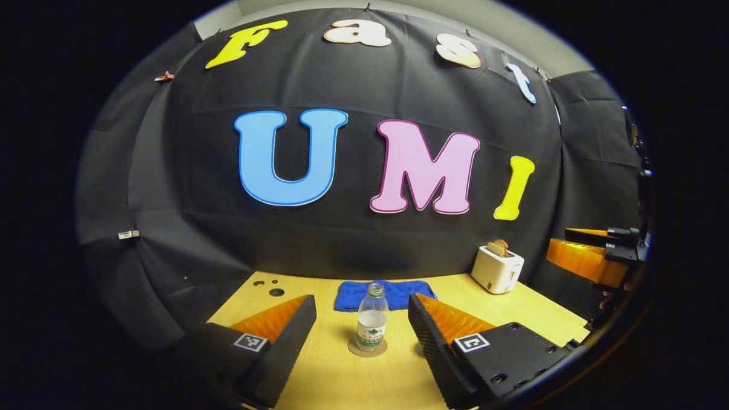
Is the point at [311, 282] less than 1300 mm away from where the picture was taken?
yep
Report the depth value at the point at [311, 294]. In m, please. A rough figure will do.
0.56
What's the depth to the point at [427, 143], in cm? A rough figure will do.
52
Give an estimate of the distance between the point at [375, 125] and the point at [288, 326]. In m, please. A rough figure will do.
0.54
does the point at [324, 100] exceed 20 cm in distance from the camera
yep
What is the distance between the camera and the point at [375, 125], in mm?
499
